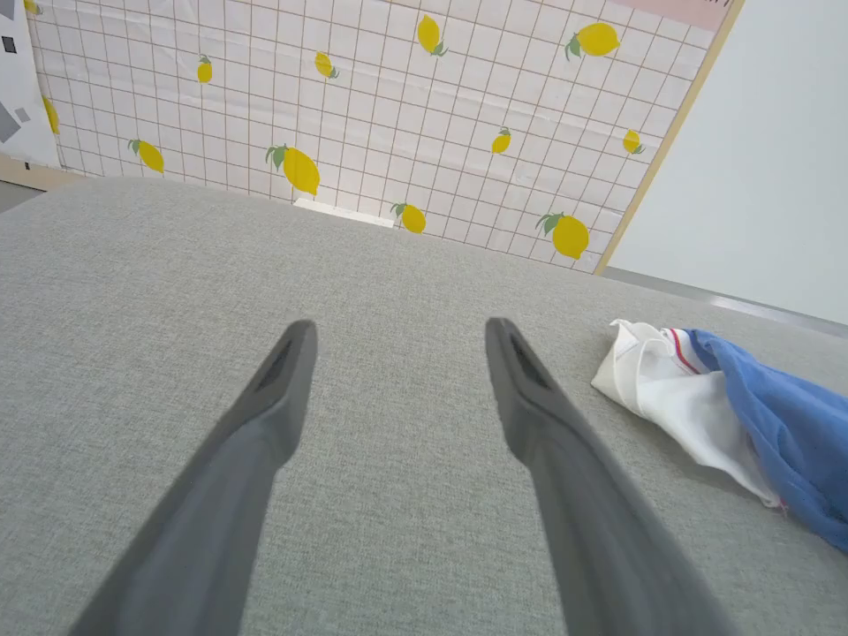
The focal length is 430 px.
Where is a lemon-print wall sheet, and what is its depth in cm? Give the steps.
Location: (461, 117)
Opposite edges: (31, 26), (660, 148)
Size in pixels = √((660 - 31)² + (148 - 26)²) = 641 px
Real size ≈ 124.1 cm
Distance = focal length · real size / size in pixels = 430 · 124.1 / 641 = 83.2 cm
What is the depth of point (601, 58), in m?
0.73
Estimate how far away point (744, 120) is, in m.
0.90
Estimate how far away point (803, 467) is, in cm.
20.7
